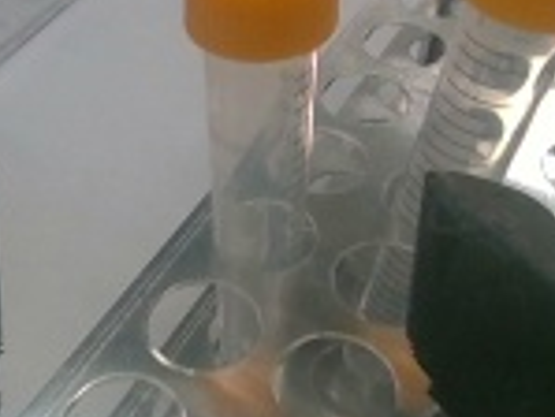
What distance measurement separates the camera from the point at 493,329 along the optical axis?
9.0 centimetres

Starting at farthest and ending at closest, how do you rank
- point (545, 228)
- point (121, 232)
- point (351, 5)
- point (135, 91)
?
point (351, 5)
point (135, 91)
point (121, 232)
point (545, 228)

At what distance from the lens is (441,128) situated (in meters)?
0.145

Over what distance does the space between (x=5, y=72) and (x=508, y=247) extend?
9.84 inches

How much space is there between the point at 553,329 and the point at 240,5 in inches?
2.15

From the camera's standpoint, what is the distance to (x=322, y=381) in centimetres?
12.9

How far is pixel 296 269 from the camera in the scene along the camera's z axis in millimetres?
145

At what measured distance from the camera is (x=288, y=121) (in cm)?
12.3

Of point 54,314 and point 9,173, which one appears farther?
point 9,173

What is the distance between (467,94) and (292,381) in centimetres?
5.3

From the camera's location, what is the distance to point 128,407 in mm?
122

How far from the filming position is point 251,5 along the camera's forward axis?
0.106 m

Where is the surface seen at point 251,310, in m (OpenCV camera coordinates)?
(-0.005, 0.017, 0.138)

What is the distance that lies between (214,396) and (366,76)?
0.090 m

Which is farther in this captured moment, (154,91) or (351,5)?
(351,5)

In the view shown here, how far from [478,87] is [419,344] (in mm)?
44

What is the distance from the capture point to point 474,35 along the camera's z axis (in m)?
0.127

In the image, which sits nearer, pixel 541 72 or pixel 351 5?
pixel 541 72

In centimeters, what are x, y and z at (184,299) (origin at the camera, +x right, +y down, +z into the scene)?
(-1.6, 1.6, 13.8)

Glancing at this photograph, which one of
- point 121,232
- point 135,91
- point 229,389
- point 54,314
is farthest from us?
point 135,91

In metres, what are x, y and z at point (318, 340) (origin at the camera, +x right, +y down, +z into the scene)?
(0.006, 0.022, 0.135)

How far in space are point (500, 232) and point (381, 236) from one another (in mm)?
62

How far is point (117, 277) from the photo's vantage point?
234 mm
